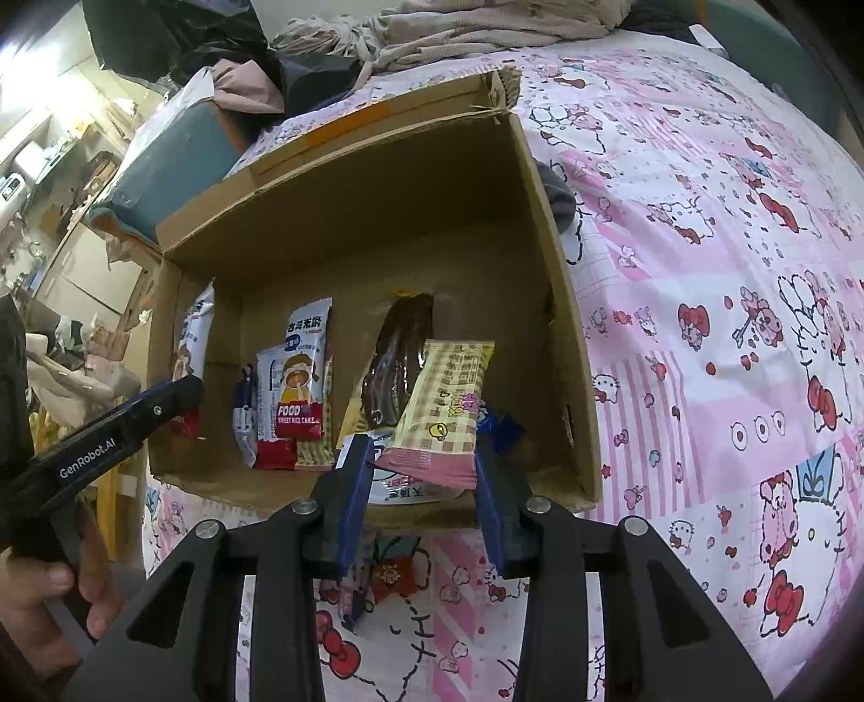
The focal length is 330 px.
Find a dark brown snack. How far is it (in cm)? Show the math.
Position in the image: (397, 362)
Opposite edges: (373, 428), (420, 294)
Apparent span = sqrt((420 - 373)^2 + (428 - 294)^2) = 142 px
Physical span ≈ 8.7 cm
Distance = focal length * physical span / apparent span = 330 * 8.7 / 142 = 20.2 cm
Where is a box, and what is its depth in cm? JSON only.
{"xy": [436, 203], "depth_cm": 20.4}
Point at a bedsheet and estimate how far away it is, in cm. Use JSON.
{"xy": [688, 315], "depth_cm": 17.2}
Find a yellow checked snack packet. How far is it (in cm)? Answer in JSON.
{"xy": [433, 444], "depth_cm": 11.0}
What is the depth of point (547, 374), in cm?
19.6
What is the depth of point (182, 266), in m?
0.227
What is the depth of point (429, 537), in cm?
19.4
